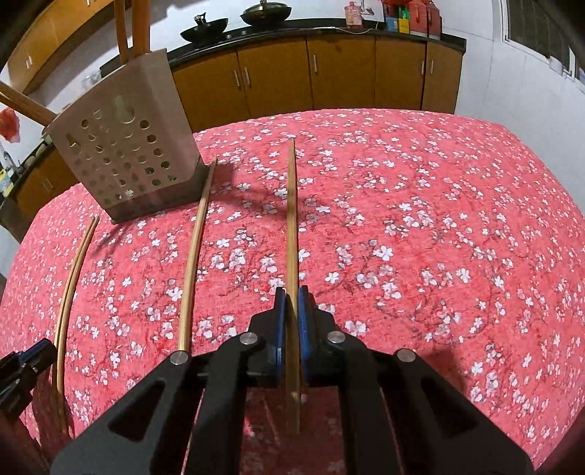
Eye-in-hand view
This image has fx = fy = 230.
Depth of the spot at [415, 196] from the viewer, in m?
0.171 m.

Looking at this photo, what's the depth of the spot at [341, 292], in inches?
5.1 in.

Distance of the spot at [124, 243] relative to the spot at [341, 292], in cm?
20.1 cm.

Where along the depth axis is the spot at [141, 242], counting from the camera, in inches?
6.9 in.

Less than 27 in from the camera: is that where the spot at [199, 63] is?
No.

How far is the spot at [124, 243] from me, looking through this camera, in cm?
17.7 cm.

